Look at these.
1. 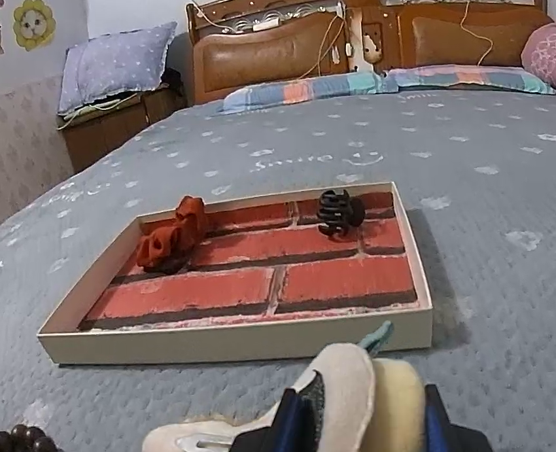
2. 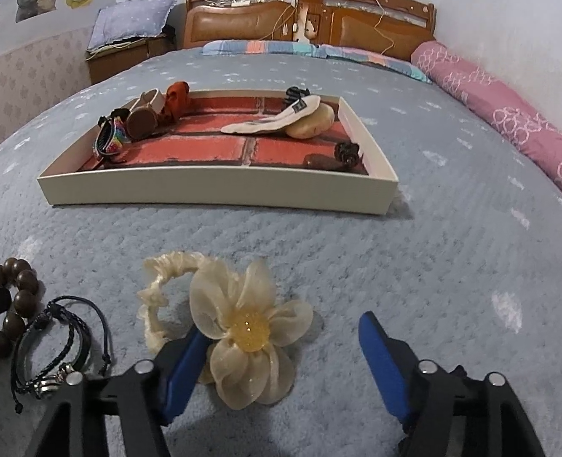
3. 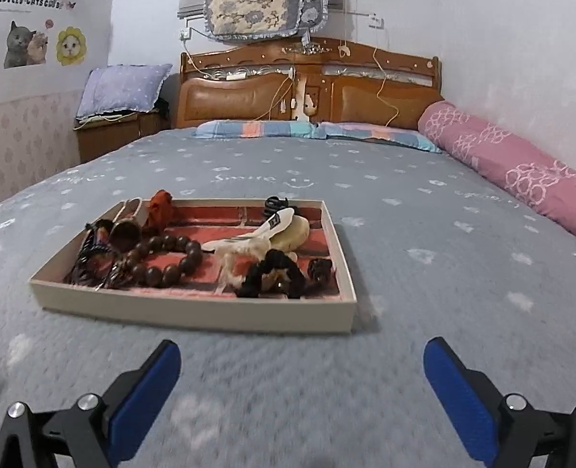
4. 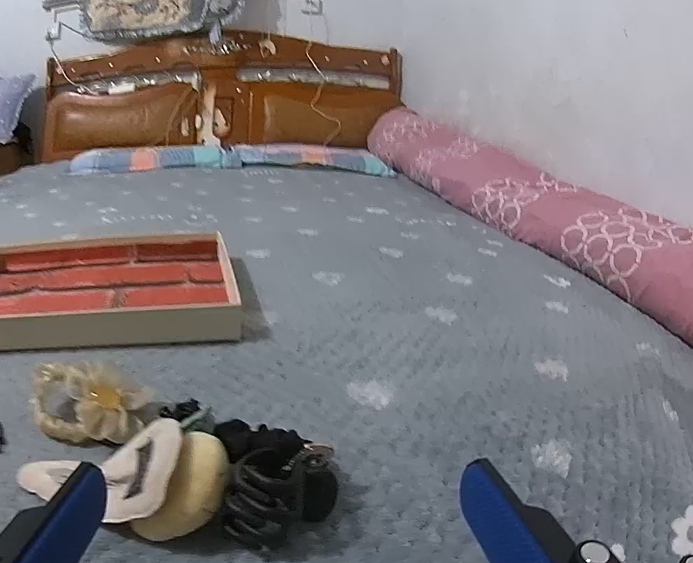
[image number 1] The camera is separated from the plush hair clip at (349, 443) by 87 millimetres.
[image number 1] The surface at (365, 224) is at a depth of 434 millimetres.
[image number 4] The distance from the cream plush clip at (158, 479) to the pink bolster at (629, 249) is 727 millimetres.
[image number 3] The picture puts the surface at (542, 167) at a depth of 659 millimetres.
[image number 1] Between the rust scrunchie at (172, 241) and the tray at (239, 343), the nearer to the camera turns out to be the tray.
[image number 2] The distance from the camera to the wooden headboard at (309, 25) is 1331 millimetres.
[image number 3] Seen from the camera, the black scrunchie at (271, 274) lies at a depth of 279 millimetres.
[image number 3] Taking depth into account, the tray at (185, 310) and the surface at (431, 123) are 1660 millimetres apart.
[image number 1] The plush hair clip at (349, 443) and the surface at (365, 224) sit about 360 millimetres from each other.
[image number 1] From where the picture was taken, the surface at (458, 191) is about 480 millimetres away.
